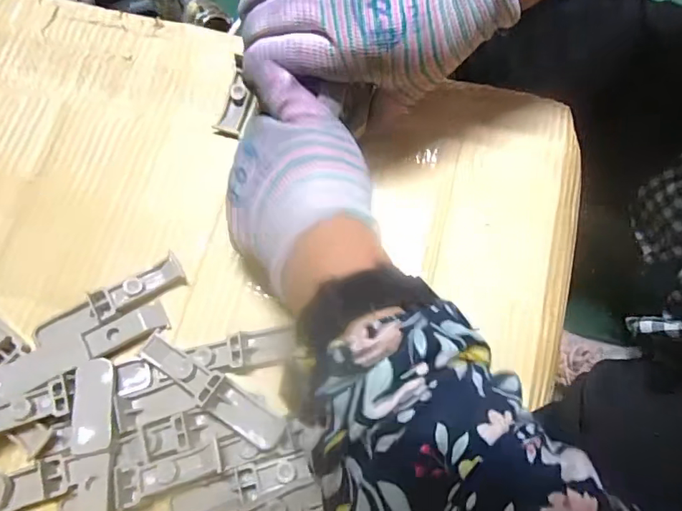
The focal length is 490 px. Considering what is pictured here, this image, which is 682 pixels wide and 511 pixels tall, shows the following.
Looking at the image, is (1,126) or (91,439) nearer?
(91,439)

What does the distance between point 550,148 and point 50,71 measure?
374 millimetres

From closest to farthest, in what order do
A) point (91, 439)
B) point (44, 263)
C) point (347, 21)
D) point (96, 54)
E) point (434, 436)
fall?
point (434, 436)
point (347, 21)
point (91, 439)
point (44, 263)
point (96, 54)

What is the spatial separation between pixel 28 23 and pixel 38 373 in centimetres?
27.0

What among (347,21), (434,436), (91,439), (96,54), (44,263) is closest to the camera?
(434,436)

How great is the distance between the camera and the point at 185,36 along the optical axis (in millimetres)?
375

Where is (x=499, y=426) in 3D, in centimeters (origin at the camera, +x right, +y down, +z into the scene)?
(5.2, 5.6, 15.9)

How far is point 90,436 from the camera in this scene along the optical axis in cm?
27.8

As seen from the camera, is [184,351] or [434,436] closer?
[434,436]

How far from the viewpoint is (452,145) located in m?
0.349

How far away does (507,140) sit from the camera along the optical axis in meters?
0.345

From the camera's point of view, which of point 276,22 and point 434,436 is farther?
point 276,22

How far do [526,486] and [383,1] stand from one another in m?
0.227

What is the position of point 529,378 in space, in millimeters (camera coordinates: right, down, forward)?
(118, 77, 303)

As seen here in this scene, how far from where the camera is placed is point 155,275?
32.0cm

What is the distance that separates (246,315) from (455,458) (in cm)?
19.1

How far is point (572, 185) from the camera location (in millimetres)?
341

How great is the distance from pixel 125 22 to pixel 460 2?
0.265 m

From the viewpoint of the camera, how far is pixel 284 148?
0.821 feet

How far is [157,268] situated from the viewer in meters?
0.323

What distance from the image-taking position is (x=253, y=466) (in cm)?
28.2

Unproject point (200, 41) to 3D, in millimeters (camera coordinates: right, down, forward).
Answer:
(-105, -162, 373)

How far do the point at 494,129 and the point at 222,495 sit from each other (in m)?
0.298
